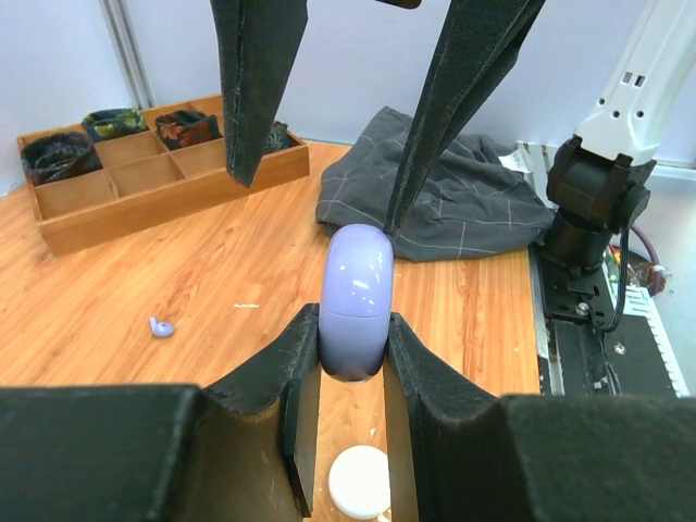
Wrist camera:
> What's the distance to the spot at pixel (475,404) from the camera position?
Around 70 mm
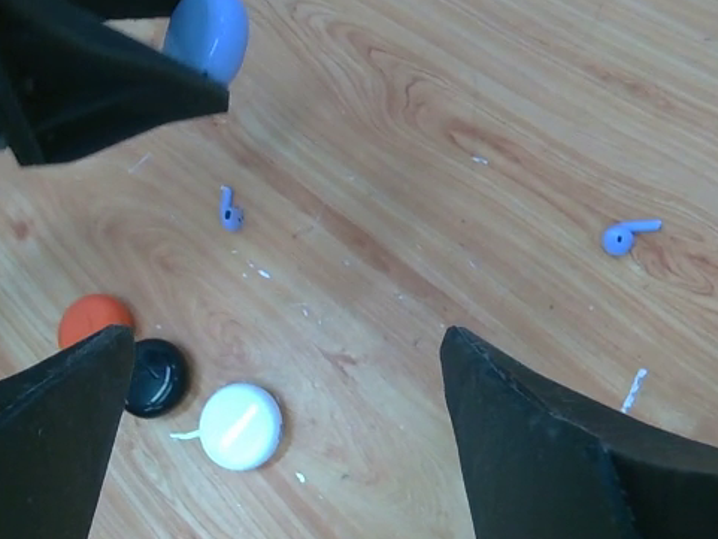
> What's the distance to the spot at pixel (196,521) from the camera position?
Around 337 mm
